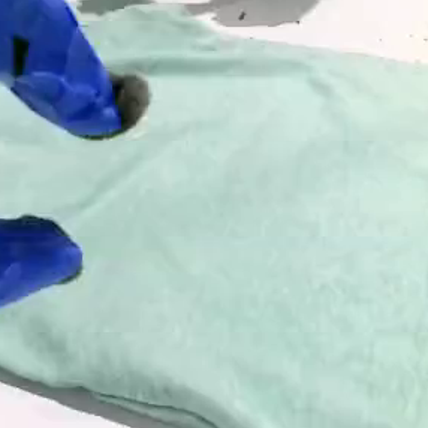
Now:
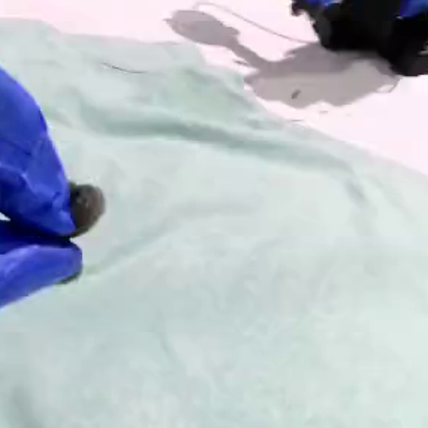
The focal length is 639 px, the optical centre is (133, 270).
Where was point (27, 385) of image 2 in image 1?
[45, 311]
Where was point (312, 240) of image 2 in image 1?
[286, 137]
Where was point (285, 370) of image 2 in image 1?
[285, 252]
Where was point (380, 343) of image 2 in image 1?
[373, 211]
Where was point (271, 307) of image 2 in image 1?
[260, 202]
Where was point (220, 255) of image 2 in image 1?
[200, 168]
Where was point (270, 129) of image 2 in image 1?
[224, 49]
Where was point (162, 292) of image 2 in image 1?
[152, 211]
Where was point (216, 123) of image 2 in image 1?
[168, 56]
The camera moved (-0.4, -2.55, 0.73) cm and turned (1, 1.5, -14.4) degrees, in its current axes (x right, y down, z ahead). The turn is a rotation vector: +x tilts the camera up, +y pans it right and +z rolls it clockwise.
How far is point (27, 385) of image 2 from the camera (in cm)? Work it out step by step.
Match in image 1: (45, 311)
Lens distortion: too large to triangulate
Depth by eye: about 17.3 cm
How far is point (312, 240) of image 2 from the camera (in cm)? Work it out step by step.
Match in image 1: (286, 137)
Lens distortion: too large to triangulate
Depth by eye: about 25.8 cm
